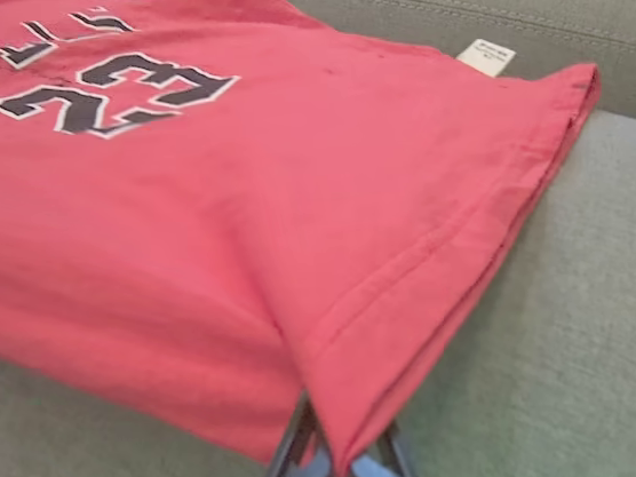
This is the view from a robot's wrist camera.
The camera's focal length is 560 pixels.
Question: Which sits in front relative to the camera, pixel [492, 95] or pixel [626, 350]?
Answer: pixel [626, 350]

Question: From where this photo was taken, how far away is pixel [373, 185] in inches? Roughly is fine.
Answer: 8 inches

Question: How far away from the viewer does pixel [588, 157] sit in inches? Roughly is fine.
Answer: 10 inches

